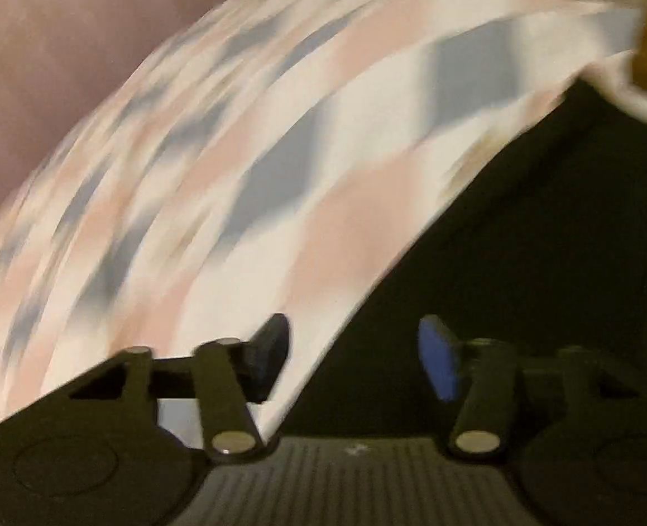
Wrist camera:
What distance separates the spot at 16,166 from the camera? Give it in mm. 1227 mm
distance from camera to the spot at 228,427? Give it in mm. 69 mm
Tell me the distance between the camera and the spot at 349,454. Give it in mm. 62 mm
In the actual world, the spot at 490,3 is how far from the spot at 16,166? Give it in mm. 1592 mm
